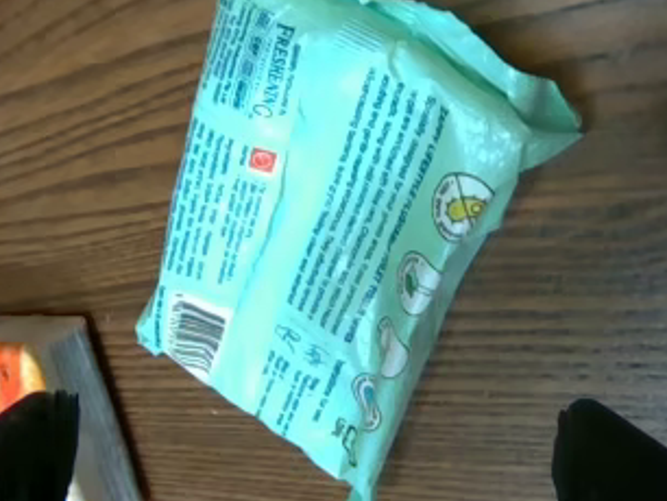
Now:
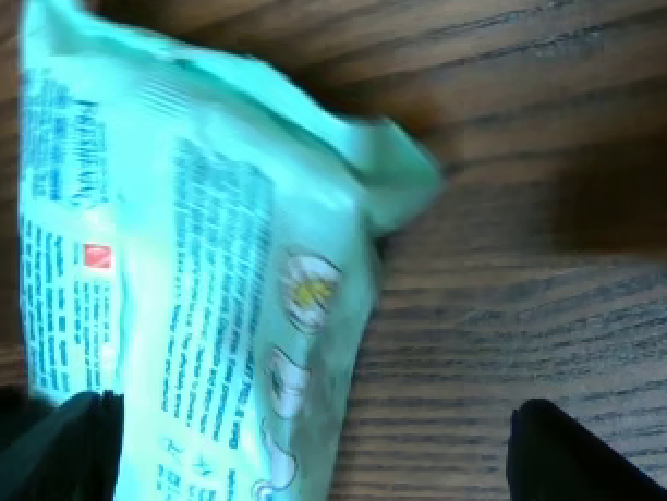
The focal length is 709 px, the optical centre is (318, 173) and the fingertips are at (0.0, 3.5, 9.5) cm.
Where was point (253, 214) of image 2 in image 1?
[419, 139]
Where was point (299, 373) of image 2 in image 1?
[435, 276]
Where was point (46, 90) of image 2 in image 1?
[246, 12]
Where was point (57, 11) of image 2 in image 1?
out of view
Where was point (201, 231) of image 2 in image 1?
[366, 149]
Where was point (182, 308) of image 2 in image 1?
[329, 214]
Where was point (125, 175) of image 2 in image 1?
[307, 92]
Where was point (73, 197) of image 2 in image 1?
[254, 106]
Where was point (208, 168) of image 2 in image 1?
[388, 95]
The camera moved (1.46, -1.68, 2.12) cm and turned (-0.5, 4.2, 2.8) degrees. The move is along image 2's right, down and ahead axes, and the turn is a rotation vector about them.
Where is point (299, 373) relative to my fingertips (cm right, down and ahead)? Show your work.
Match in image 1: (435, 276)
Lens distortion: small
Without the rotation = (435, 276) rotated by (0.5, -4.2, -2.8) degrees = (387, 264)
Shift in y = 264 - 373 = -109 px
Pixels from centre = 264 - 173 = 91 px
Depth = (focal length * move down - pixels from centre * move ahead) / shift = (709 * (-1.68) - 91 * 2.12) / (-109) = (-1191.12 - 192.92) / (-109) = -1384.04 / (-109) = 12.7 cm
Right of the camera = (x - centre x) * depth / focal length = (299 - 318) * 12.7 / 709 = -0.3 cm
Down from the camera = (y - centre y) * depth / focal length = (373 - 173) * 12.7 / 709 = 3.6 cm
Offset = (right, down, depth) - fingertips = (-0.3, 3.6, 12.7) - (0.0, 3.5, 9.5) = (-0.3, 0.1, 3.2) cm
Between the fingers? no
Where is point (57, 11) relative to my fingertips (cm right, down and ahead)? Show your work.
Match in image 1: out of view, so can't triangulate
Depth by eye ≈ 11.7 cm
Right of the camera = (x - centre x) * depth / focal length = (57 - 318) * 11.7 / 709 = -4.3 cm
Down from the camera = (y - centre y) * depth / focal length = (11 - 173) * 11.7 / 709 = -2.7 cm
Offset = (right, down, depth) - fingertips = (-4.3, -2.7, 11.7) - (0.0, 3.5, 9.5) = (-4.3, -6.2, 2.2) cm
Between the fingers? no
